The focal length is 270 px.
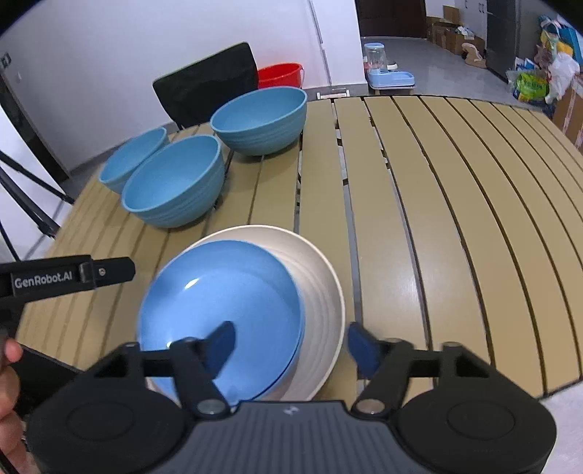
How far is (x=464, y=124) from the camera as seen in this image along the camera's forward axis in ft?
1.144

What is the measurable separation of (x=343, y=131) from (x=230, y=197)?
0.205 metres

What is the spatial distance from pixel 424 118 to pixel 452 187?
0.589 ft

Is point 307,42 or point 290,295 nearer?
point 290,295

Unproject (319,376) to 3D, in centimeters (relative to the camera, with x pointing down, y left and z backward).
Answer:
(8.2, -1.9, -18.4)

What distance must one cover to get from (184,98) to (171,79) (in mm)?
88

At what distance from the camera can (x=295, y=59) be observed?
127.0 cm

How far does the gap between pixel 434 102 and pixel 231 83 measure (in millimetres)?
691

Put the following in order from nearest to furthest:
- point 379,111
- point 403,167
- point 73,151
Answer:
1. point 403,167
2. point 379,111
3. point 73,151

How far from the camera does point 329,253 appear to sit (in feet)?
0.878

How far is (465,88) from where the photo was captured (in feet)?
4.563

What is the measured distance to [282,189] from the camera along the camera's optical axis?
1.099ft

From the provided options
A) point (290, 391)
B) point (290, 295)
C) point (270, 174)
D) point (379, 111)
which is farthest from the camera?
point (379, 111)

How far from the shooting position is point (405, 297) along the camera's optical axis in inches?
8.89

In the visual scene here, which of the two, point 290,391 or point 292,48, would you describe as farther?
point 292,48

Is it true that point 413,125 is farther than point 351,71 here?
No

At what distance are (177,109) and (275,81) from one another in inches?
24.82

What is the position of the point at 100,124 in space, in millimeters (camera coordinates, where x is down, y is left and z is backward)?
(-1166, 1633, -1620)

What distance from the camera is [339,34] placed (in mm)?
1100

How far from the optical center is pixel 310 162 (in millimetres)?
355

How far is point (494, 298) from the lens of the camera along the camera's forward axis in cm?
20.1

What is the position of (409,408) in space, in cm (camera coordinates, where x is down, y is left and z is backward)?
(3.3, -2.7, -5.2)

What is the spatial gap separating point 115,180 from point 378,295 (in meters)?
0.404
